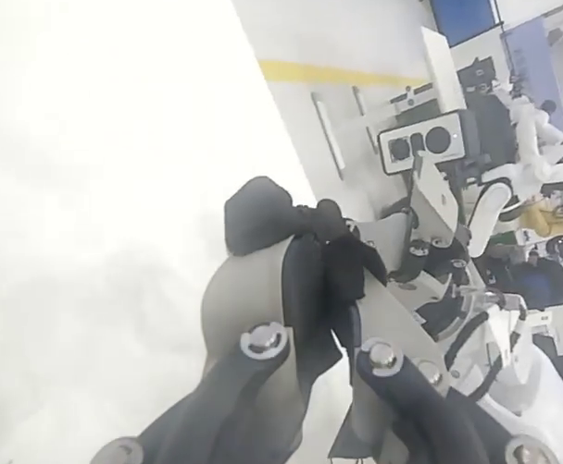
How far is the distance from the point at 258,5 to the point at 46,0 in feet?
6.447

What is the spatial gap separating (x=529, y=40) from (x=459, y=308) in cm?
605.6

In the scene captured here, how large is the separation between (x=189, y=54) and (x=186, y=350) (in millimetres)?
307

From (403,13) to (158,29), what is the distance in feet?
15.898

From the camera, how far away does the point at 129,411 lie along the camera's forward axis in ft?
0.962

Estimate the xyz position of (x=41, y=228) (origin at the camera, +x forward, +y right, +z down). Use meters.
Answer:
(0.287, -0.150, -0.001)

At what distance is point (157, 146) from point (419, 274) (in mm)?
265

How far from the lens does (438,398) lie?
0.255 feet

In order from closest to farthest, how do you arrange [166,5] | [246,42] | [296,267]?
[296,267], [166,5], [246,42]

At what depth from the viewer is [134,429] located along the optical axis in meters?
0.293

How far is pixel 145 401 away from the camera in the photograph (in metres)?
0.306

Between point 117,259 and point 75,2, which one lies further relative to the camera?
point 75,2

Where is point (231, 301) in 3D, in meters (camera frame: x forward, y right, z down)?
(0.112, -0.012, 0.019)

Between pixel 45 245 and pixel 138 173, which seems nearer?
pixel 45 245

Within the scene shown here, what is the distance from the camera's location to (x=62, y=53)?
0.339 metres

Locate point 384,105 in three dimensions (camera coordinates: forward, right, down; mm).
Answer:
(2993, 785, -918)

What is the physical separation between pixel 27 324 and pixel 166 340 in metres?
0.097

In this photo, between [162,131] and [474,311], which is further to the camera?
[162,131]

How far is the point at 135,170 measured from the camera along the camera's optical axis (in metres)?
0.361

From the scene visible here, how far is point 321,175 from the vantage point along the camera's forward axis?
2.128 m

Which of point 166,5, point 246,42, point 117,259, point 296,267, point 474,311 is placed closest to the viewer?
point 296,267

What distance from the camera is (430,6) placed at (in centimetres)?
520.5

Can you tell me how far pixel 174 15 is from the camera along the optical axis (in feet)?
1.509
